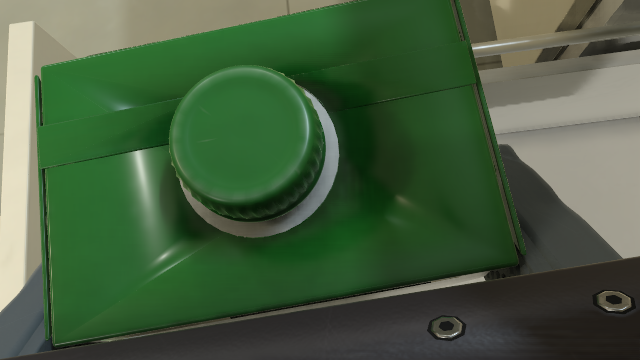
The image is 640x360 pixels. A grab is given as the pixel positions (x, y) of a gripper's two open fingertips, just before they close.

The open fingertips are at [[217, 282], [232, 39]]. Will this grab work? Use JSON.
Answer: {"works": true}

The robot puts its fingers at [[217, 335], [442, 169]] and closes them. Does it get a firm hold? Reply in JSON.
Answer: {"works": false, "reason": "misses"}

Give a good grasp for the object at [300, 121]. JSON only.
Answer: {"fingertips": [[149, 233], [361, 75]]}

